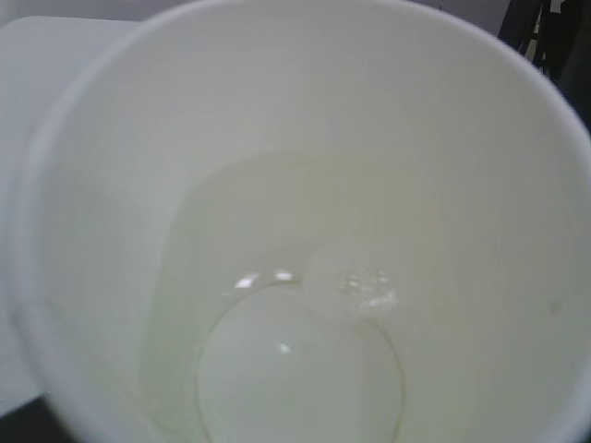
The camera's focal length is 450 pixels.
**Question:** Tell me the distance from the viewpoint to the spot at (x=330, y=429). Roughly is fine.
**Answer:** 8 inches.

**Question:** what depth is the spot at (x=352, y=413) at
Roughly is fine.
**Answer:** 9 inches.

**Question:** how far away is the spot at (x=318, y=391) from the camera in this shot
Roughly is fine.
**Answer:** 9 inches.

